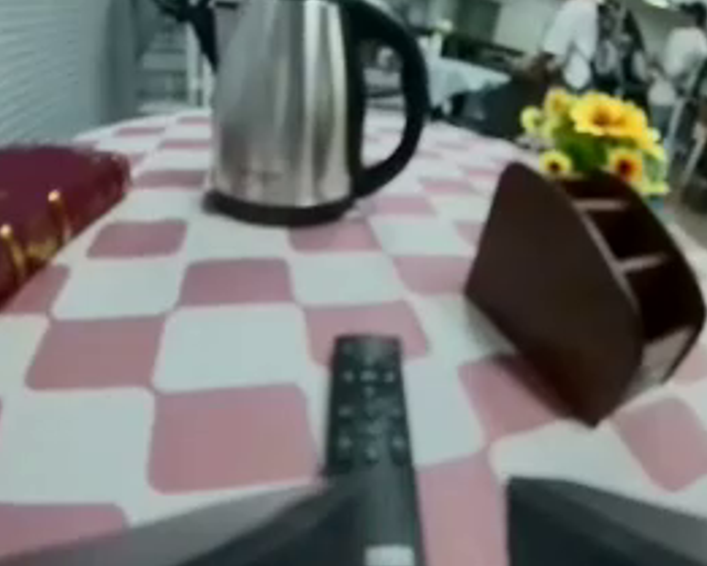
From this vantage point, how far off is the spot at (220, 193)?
approx. 395 mm
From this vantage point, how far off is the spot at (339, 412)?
approx. 205 mm
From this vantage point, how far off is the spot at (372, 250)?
approx. 373 mm
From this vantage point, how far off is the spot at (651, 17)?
approx. 3400 mm
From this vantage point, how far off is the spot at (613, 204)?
approx. 258 mm
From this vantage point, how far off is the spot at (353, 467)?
approx. 179 mm
